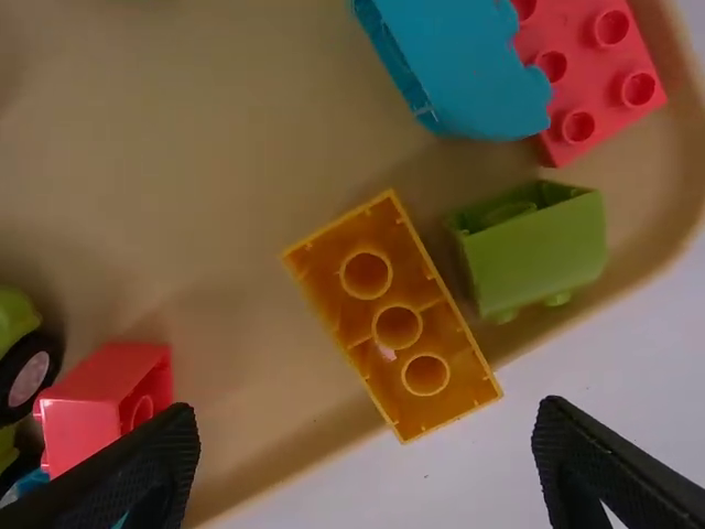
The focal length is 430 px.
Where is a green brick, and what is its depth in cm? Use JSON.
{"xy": [534, 248], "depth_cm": 10.0}
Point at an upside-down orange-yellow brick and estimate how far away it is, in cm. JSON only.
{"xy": [393, 320], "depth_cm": 11.6}
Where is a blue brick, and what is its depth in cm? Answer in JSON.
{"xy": [463, 66], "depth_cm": 8.8}
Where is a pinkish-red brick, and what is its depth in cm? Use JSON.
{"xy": [108, 398], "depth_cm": 10.9}
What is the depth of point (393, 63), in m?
0.112
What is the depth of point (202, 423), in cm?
14.6
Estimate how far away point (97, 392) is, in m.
0.111
